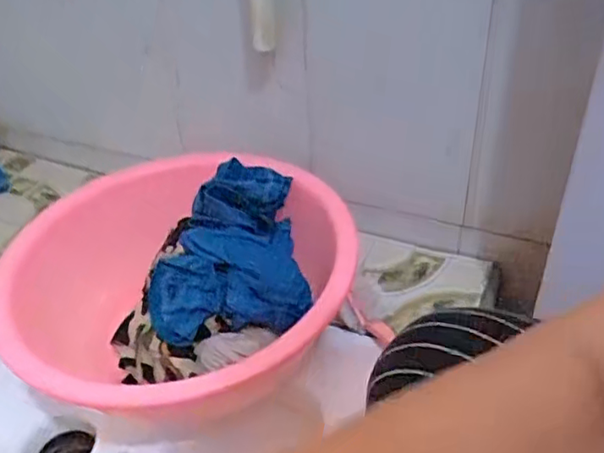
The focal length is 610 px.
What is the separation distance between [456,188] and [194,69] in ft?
1.232

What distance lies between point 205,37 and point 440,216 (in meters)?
0.368

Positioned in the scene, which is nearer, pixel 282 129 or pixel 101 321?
pixel 101 321

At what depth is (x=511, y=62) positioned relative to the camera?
409 mm

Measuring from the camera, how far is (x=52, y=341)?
66.9 cm

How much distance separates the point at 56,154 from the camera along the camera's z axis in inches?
41.10

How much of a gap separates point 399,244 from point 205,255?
29.7 centimetres

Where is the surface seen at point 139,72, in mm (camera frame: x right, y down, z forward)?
(-232, -220, 874)

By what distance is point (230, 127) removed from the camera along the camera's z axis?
0.889 metres

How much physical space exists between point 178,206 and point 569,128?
46.0 centimetres

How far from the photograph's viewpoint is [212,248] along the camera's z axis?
628mm

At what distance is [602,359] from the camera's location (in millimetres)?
236

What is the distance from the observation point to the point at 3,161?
3.355ft

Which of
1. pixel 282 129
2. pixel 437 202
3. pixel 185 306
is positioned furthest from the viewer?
pixel 282 129

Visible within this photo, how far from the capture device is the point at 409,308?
71.3 cm

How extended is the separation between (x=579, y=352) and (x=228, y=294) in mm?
427

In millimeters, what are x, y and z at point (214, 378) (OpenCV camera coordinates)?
(-74, 128, 517)

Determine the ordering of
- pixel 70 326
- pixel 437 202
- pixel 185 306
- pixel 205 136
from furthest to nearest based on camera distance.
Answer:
pixel 205 136
pixel 437 202
pixel 70 326
pixel 185 306

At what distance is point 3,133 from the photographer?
3.344 ft

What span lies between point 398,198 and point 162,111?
1.276ft

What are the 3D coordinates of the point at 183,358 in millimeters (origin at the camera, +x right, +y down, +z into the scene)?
(-119, 134, 618)

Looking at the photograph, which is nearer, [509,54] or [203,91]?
[509,54]

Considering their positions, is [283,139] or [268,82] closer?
[268,82]
